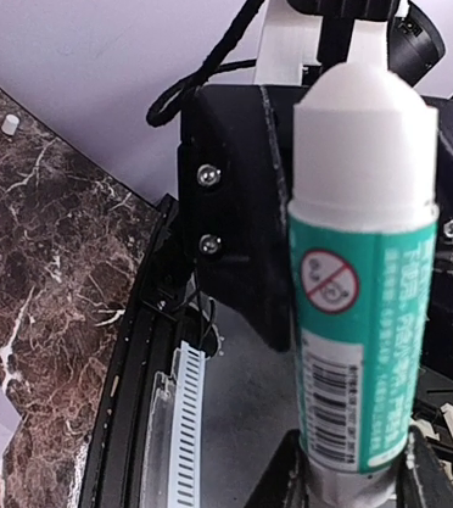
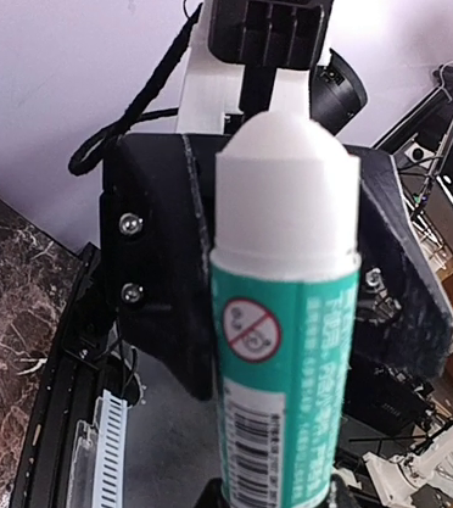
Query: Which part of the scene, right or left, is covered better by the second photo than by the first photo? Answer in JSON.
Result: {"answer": "right"}
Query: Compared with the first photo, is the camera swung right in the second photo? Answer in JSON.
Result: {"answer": "yes"}
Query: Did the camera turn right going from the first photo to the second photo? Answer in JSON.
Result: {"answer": "yes"}
